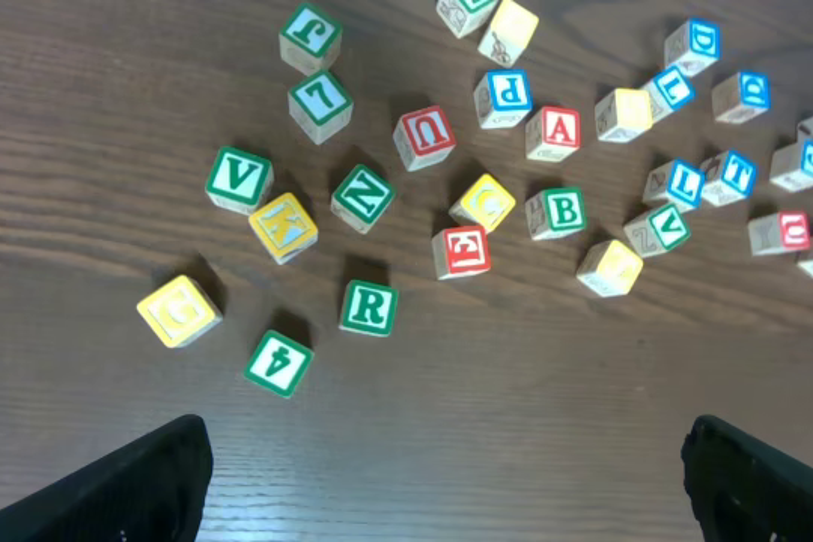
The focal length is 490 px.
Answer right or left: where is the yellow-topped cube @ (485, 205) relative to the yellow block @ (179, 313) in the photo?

right

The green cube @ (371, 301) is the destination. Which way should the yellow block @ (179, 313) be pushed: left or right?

right

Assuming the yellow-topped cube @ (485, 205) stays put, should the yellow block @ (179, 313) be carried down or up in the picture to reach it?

up

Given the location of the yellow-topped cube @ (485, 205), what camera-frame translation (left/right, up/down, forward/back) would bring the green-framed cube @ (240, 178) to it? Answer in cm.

14.8 cm to the right / 1.1 cm down / 4.0 cm forward

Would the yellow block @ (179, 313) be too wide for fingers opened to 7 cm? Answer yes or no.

no

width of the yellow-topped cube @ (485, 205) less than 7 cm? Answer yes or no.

yes

